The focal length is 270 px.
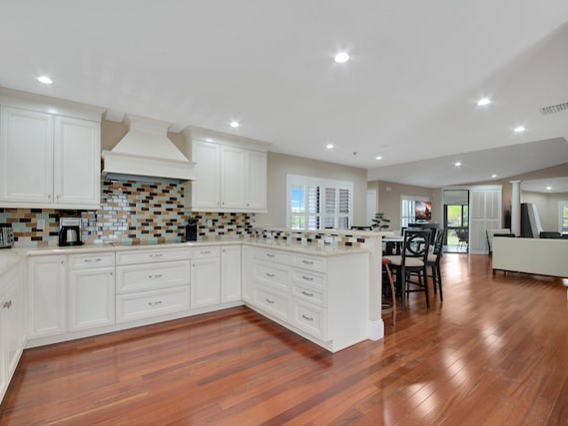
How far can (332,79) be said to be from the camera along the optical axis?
2357mm

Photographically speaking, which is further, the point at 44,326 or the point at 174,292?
the point at 174,292

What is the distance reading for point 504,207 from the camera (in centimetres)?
962

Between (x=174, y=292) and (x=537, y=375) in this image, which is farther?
(x=174, y=292)

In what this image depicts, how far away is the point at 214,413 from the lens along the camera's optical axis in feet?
5.42

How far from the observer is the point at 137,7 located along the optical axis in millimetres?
1509

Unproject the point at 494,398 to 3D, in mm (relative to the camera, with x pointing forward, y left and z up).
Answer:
(1897, -1400, -1242)

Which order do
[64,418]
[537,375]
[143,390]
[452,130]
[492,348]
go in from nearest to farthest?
[64,418]
[143,390]
[537,375]
[492,348]
[452,130]

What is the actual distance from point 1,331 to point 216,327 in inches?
68.4

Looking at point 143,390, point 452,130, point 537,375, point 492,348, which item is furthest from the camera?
point 452,130

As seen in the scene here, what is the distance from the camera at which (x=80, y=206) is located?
2.74 metres

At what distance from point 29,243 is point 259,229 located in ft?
8.94

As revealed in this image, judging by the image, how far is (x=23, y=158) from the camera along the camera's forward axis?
97.7 inches

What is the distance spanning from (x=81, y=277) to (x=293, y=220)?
3.27 metres

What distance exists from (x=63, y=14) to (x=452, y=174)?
31.1 feet

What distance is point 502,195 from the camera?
960 centimetres

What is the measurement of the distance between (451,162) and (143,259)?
7.15 metres

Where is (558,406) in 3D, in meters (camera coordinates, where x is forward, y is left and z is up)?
(1.85, -1.76, -1.25)

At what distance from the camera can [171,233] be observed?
3.60 meters

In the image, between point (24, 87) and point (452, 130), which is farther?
point (452, 130)

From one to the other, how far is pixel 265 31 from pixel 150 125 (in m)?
2.12

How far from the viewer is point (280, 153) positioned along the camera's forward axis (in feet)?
15.9

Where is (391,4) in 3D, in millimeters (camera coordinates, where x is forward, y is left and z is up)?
(1538, -589, 1151)
